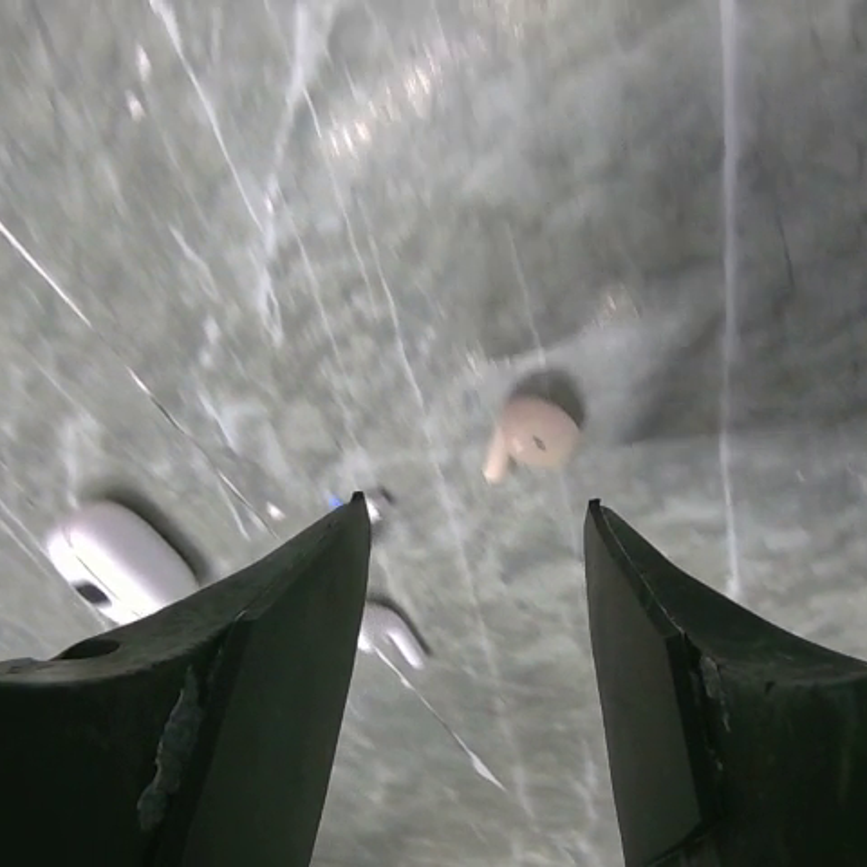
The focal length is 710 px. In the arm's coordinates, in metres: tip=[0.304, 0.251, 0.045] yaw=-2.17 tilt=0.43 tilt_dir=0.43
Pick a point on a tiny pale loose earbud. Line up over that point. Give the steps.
Tiny pale loose earbud: at (528, 439)
Going straight down, the gripper lands at: (525, 434)
Error right in the image: about 0.001 m
Error up in the image: about -0.002 m
Image right, in the arm's axes = (cos(yaw), sin(yaw)) = (cos(-2.17), sin(-2.17)) = (-0.564, -0.826)
Image up, in the arm's axes = (-sin(yaw), cos(yaw)) = (0.826, -0.564)
Move = error right * image right + error up * image up = 0.001 * (-0.564, -0.826) + (-0.002) * (0.826, -0.564) = (-0.002, 0.000) m
New position = tip + move = (0.304, 0.251) + (-0.002, 0.000) = (0.302, 0.251) m
Distance to move = sqrt((-0.002)^2 + 0.000^2) = 0.002 m
Lined up before moving (within 0.02 m)? 0.002 < 0.02, so yes
